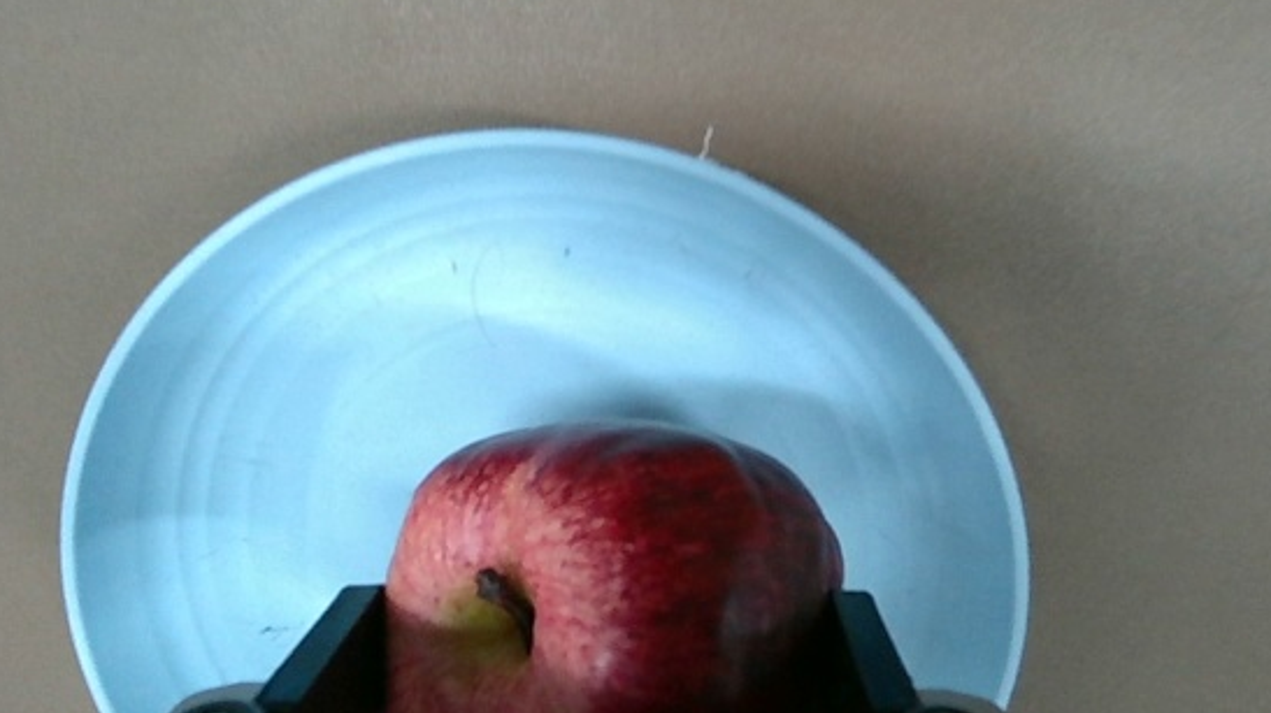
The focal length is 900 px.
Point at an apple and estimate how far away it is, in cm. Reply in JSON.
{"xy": [605, 588], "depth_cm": 11.6}
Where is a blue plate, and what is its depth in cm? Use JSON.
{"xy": [435, 293], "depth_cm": 18.1}
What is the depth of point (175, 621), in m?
0.20
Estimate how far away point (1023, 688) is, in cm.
21.8
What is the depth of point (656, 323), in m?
0.18
